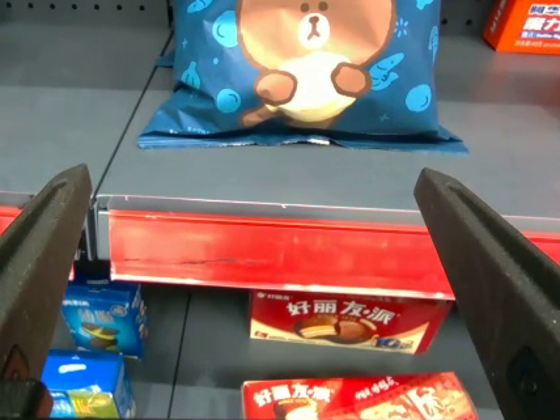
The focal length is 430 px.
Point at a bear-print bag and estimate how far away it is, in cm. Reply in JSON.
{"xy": [308, 32], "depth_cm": 23.6}
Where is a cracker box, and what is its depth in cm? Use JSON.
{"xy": [382, 323], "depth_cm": 56.6}
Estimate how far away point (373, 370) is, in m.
0.573
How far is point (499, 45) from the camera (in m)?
0.423
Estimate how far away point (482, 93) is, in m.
0.351
